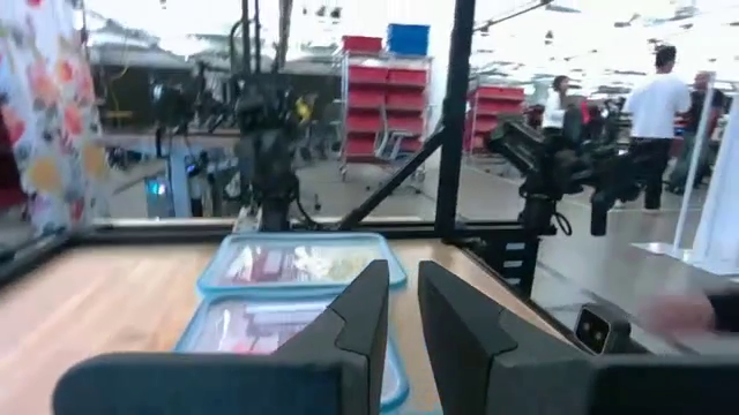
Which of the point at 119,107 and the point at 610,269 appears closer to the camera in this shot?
the point at 610,269

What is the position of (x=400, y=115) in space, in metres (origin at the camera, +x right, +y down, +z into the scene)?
(0.392, -1.363, 5.280)

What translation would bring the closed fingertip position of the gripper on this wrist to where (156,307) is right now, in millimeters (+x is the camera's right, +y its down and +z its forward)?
(-298, 108, 385)

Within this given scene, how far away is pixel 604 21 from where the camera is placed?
4.365m

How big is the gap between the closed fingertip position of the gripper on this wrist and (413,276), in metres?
0.532

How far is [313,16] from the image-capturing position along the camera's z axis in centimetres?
480.1

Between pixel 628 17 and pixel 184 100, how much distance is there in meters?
4.821

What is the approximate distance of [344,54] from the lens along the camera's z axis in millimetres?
4945

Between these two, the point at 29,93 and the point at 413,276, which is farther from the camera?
the point at 29,93

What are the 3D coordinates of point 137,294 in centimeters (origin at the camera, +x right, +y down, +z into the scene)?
(-33.4, 11.7, 52.8)

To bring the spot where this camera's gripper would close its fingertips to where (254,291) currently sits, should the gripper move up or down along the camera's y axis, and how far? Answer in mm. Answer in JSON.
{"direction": "down", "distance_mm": 64}

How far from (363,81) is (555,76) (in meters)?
2.478

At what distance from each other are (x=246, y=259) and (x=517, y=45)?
508.6cm

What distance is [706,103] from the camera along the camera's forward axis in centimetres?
340.7

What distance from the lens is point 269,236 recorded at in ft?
1.803

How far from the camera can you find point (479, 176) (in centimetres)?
516.6

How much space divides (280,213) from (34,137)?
2560mm

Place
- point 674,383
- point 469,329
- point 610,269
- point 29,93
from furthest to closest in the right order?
1. point 610,269
2. point 29,93
3. point 469,329
4. point 674,383

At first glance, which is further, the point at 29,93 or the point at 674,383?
the point at 29,93

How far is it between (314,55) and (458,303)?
5.338 meters

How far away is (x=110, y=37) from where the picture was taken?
12.118 ft

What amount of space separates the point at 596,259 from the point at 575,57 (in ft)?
9.674

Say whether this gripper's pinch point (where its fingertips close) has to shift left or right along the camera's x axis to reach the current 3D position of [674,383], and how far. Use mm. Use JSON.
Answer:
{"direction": "right", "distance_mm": 18}

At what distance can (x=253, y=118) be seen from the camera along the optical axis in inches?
22.63

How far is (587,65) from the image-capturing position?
456.1 cm

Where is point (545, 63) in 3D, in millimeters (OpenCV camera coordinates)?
(2174, -1864, 4659)

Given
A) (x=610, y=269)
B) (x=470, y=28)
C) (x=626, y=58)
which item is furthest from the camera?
(x=626, y=58)
